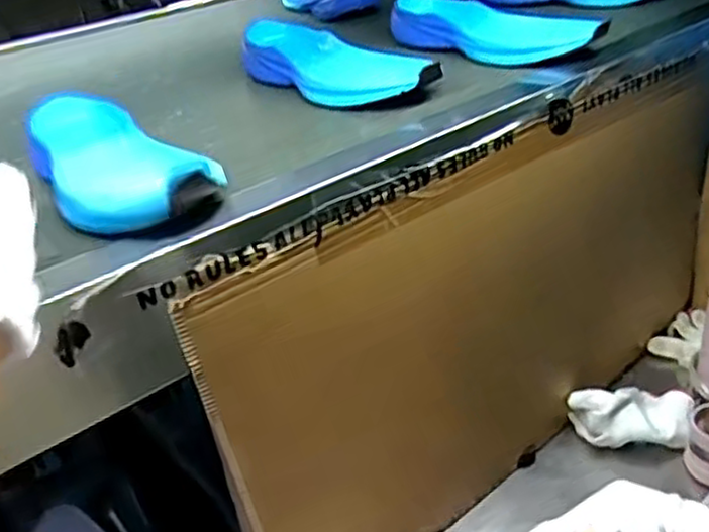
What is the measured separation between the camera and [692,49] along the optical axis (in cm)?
76.2

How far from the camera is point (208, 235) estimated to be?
1.572ft

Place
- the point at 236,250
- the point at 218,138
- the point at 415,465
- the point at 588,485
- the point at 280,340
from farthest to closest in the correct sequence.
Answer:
the point at 588,485 > the point at 415,465 > the point at 218,138 > the point at 280,340 > the point at 236,250

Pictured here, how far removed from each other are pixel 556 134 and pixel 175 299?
0.387 meters

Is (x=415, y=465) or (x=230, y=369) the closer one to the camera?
(x=230, y=369)

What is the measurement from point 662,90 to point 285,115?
405 mm

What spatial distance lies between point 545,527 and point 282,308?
258 mm

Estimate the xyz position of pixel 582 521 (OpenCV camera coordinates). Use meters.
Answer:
(0.112, 0.126, 0.342)

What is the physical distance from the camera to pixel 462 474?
0.752 metres

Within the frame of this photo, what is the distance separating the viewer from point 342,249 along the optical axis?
542 mm

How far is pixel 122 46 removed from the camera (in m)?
1.015

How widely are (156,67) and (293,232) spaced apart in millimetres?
466

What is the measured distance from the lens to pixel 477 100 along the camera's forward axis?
0.634m

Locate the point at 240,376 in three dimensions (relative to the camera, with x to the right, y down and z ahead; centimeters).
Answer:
(-8.3, 8.1, 53.2)

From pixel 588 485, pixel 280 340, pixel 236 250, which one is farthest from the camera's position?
pixel 588 485

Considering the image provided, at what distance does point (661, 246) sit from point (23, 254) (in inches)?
29.89

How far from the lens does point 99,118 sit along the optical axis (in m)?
0.607

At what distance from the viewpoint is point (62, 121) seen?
605mm

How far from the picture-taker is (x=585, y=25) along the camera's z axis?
2.324ft

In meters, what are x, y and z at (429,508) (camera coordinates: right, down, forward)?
(0.078, 0.250, 0.730)

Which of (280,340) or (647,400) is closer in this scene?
(280,340)

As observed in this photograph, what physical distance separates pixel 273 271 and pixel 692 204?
0.634 m

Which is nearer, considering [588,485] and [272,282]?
[272,282]
